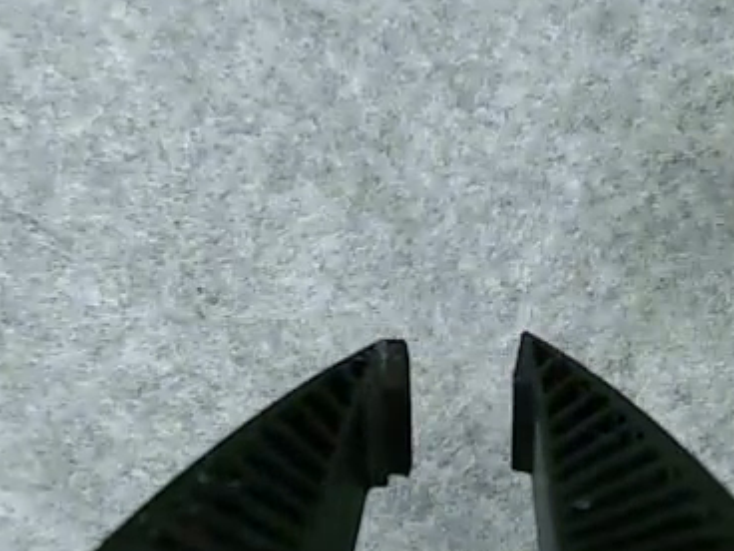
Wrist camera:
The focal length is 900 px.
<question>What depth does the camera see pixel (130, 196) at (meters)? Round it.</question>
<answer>Approximately 0.20 meters.</answer>
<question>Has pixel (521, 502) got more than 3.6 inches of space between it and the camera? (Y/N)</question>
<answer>Y.</answer>
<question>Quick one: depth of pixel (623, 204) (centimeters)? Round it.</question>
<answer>Approximately 19 centimeters.</answer>
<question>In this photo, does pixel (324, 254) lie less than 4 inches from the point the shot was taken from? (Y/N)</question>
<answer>N.</answer>
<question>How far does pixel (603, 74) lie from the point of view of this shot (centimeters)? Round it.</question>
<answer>Approximately 18 centimeters.</answer>
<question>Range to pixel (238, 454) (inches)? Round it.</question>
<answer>Approximately 4 inches.</answer>
